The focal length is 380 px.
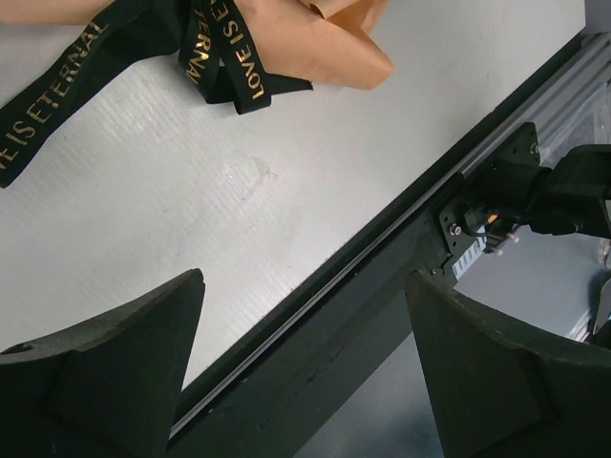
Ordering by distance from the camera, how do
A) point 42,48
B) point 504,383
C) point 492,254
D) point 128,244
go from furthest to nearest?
point 492,254
point 128,244
point 42,48
point 504,383

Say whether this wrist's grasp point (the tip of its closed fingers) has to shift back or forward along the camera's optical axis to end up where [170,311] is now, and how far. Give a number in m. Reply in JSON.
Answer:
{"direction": "back", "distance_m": 0.036}

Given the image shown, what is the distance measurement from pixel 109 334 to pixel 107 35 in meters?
0.202

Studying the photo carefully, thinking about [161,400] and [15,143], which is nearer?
[161,400]

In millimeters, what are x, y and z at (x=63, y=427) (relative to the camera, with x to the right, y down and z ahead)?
(-44, 35, 66)

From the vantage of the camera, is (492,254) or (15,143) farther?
(492,254)

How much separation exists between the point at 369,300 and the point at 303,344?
8.9 cm

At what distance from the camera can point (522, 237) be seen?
54.8cm

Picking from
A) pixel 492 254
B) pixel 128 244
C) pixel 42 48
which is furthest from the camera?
pixel 492 254

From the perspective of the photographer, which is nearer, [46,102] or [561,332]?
[46,102]

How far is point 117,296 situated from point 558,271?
68.6 centimetres

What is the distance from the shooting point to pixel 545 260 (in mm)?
607

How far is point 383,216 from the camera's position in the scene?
39.6 cm

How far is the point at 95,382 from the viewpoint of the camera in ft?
0.247

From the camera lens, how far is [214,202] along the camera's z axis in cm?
29.1

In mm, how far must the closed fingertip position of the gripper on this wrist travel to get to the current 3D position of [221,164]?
166

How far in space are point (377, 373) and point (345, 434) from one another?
0.084 metres

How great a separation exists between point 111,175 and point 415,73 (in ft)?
0.946

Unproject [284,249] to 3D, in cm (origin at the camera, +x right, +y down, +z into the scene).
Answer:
(-2.1, 1.3, 33.8)

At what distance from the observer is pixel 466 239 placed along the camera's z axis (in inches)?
18.56

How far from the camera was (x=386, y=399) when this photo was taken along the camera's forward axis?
18.71 inches

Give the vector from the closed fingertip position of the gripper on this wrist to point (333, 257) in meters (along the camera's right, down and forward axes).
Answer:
(0.027, 0.005, 0.223)

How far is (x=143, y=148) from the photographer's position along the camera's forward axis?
0.833 feet

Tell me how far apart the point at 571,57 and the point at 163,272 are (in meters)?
0.605

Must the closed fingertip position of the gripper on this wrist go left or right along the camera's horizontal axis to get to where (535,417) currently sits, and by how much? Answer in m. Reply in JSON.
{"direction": "right", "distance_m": 0.042}

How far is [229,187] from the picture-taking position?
11.58 inches

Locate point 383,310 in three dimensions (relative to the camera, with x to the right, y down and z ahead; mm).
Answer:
(86, 86, 425)
